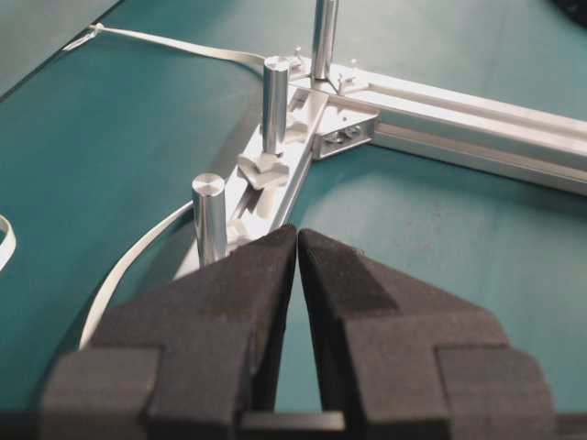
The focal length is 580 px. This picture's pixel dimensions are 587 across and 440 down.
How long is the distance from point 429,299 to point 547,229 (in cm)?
25.3

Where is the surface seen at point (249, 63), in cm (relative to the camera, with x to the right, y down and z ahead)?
(-2.5, -11.0, 42.1)

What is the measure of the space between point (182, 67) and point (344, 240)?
7.52 inches

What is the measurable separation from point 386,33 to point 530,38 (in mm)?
118

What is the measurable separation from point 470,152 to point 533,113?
4.5 centimetres

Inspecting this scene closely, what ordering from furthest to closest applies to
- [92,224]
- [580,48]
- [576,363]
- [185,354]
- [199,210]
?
[580,48] > [92,224] > [576,363] > [199,210] > [185,354]

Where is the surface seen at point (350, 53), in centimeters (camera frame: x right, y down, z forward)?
(5.1, -12.2, 43.8)

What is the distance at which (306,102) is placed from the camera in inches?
13.65

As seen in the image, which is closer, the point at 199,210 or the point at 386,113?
the point at 199,210

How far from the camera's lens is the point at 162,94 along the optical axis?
392mm

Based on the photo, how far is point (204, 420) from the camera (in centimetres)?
8.3

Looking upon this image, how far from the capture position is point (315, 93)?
0.35 m

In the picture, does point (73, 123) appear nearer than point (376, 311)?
No

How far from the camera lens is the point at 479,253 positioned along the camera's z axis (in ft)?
1.01

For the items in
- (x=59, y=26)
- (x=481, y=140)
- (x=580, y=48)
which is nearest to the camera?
(x=481, y=140)

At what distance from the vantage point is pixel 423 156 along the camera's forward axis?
358 millimetres

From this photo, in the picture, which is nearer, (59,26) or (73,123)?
(73,123)

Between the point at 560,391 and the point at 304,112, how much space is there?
195 millimetres

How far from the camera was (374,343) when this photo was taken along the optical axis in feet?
0.29

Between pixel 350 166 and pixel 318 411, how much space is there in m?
0.16

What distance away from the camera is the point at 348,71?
1.197 ft

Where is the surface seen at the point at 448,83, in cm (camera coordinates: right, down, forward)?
(11.8, -9.5, 41.7)

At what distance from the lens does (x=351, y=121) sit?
0.34 meters
